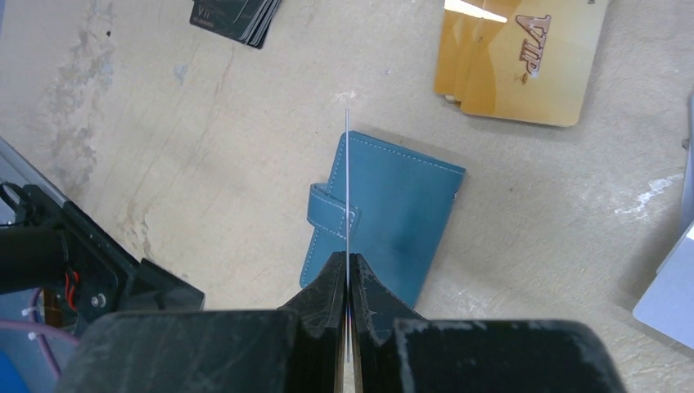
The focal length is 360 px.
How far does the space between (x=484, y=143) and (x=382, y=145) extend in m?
0.056

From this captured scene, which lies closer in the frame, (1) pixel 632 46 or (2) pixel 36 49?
(1) pixel 632 46

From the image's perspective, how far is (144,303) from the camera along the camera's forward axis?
1.062 feet

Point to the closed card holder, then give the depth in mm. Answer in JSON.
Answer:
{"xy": [397, 214], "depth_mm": 202}

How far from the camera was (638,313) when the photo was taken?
152 mm

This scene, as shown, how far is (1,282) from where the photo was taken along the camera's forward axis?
0.315 meters

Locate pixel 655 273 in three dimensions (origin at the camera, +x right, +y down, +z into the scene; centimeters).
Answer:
(14.1, 3.3, 16.4)

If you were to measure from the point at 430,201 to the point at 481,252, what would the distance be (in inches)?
1.60

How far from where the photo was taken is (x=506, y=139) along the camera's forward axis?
190 mm

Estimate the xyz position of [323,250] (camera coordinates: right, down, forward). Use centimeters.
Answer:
(-1.9, 3.1, 22.3)

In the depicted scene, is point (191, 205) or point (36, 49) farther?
point (36, 49)

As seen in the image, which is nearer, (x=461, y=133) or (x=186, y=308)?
(x=461, y=133)

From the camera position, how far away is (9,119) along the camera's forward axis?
0.438 m

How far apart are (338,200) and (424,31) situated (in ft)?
0.366

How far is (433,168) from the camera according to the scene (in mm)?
194

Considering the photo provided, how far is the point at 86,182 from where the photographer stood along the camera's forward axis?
36.9cm

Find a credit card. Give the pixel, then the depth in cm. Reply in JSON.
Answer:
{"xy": [347, 163], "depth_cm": 21.1}

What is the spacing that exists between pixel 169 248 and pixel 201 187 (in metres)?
0.069

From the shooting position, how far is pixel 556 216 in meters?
0.181
